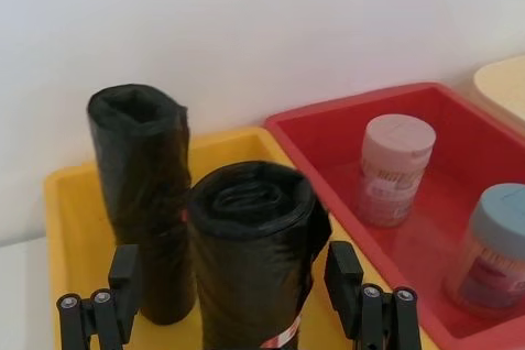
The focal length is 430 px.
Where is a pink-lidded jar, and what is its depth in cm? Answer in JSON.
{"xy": [396, 148], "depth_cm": 32.2}
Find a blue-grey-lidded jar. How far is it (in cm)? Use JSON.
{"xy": [522, 225], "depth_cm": 25.5}
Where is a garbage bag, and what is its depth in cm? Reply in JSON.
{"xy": [140, 133], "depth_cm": 20.3}
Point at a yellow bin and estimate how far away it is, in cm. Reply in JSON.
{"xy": [81, 240], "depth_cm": 35.1}
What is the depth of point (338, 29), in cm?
34.9
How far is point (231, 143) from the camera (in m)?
0.37
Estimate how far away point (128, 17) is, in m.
0.29
